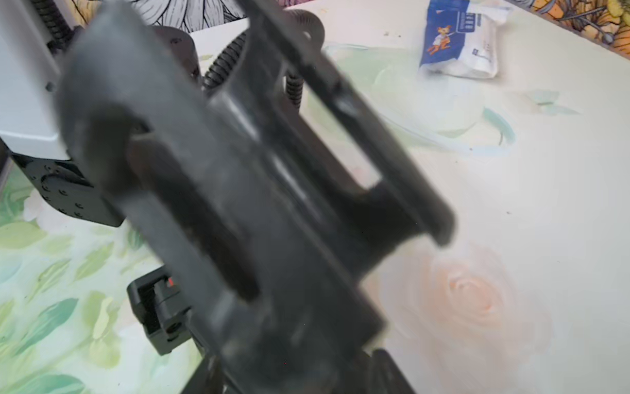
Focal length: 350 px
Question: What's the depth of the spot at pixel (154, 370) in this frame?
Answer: It's 23.0 centimetres away.

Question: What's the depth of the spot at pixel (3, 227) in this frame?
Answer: It's 31.5 centimetres away.

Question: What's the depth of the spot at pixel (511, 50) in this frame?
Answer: It's 43.7 centimetres away.

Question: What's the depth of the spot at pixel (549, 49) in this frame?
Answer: It's 42.9 centimetres away.

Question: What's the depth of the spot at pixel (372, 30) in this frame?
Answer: It's 50.1 centimetres away.

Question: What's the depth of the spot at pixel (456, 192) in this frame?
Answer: It's 30.8 centimetres away.

